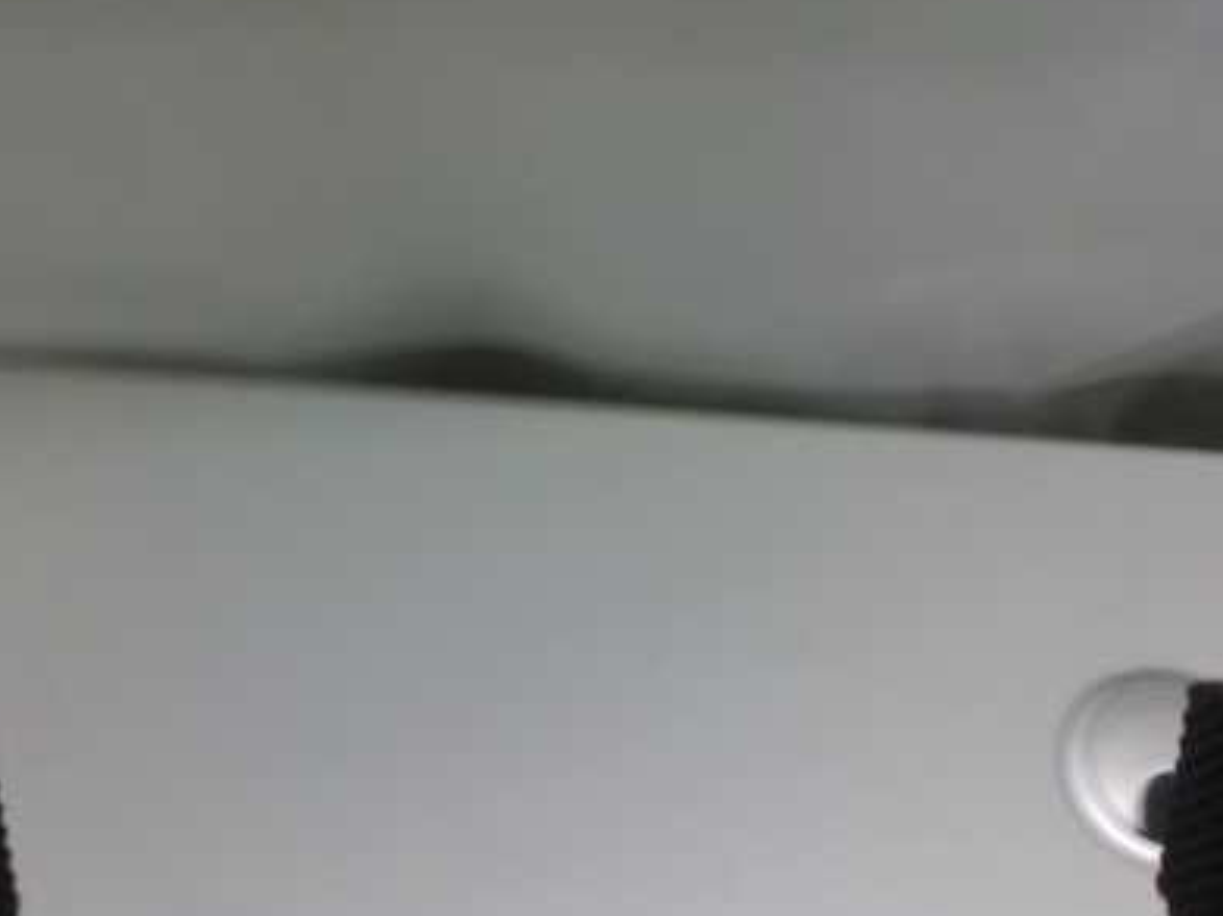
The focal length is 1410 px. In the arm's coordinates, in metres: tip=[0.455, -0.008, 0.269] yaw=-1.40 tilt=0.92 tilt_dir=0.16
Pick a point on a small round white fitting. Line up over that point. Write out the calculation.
Small round white fitting: pixel (1133, 761)
Spot straight below the gripper: below the image
Error right in the image ≈ 0.157 m
Error up in the image ≈ 0.096 m
Image right, in the arm's axes = (cos(yaw), sin(yaw)) = (cos(-1.40), sin(-1.40)) = (0.170, -0.985)
Image up, in the arm's axes = (-sin(yaw), cos(yaw)) = (0.985, 0.170)
Move = error right * image right + error up * image up = 0.157 * (0.170, -0.985) + 0.096 * (0.985, 0.170) = (0.121, -0.138) m
Target = tip + move = (0.455, -0.008) + (0.121, -0.138) = (0.576, -0.146) m
Distance to move = sqrt(0.121^2 + (-0.138)^2) = 0.184 m
Lined up before the move (within 0.02 m)? 0.184 >= 0.02, so no
